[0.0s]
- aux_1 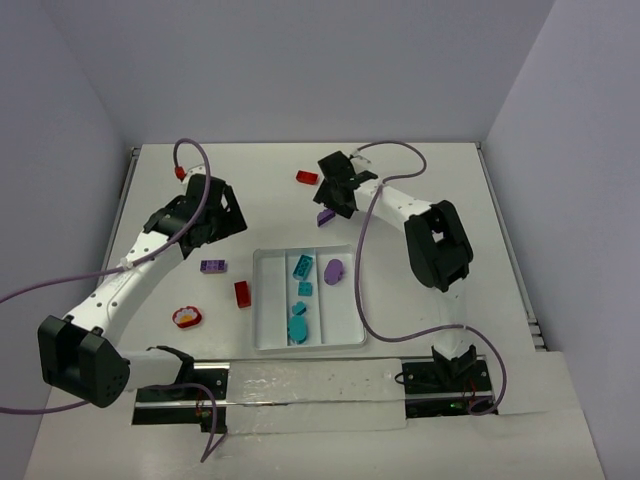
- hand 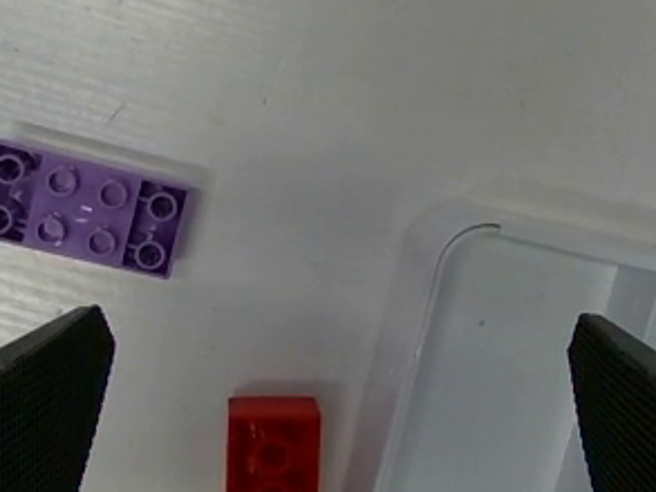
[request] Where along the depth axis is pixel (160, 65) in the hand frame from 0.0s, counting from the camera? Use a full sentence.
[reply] The distance between the lens and pixel (160, 65) in the hand frame from 0.0s is 29.5cm.
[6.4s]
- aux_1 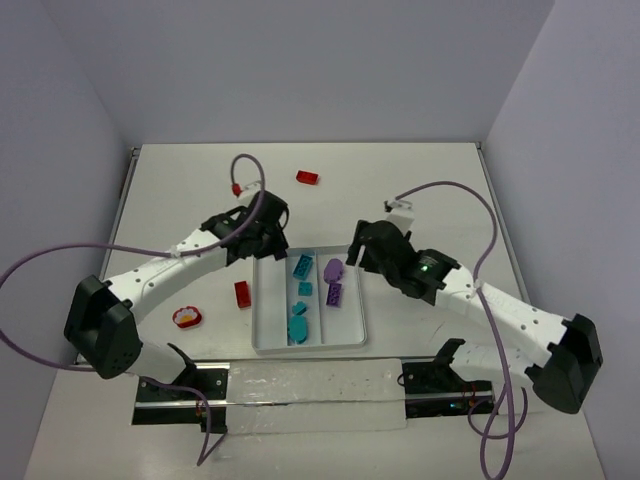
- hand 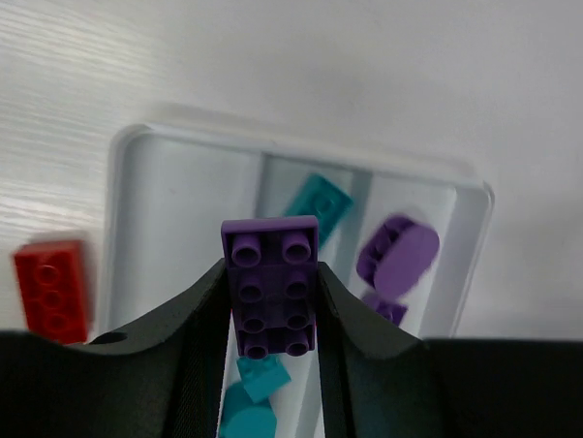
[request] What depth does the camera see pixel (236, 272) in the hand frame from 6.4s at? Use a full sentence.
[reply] In camera coordinates, pixel (236, 272) in the hand frame from 6.4s has a depth of 12.9cm.
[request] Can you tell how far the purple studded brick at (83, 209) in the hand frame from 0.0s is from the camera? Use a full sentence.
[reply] Relative to the camera, the purple studded brick at (83, 209) in the hand frame from 0.0s sits at a depth of 28.4cm.
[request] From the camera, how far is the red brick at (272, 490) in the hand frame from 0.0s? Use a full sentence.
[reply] In camera coordinates, the red brick at (272, 490) in the hand frame from 0.0s has a depth of 30.8cm.
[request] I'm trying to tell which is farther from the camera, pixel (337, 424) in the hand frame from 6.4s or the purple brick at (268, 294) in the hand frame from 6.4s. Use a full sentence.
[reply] For pixel (337, 424) in the hand frame from 6.4s versus the purple brick at (268, 294) in the hand frame from 6.4s, the deeper object is the purple brick at (268, 294) in the hand frame from 6.4s.
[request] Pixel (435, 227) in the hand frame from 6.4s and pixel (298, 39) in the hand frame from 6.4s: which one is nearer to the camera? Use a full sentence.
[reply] Of pixel (435, 227) in the hand frame from 6.4s and pixel (298, 39) in the hand frame from 6.4s, the lower depth value goes to pixel (298, 39) in the hand frame from 6.4s.
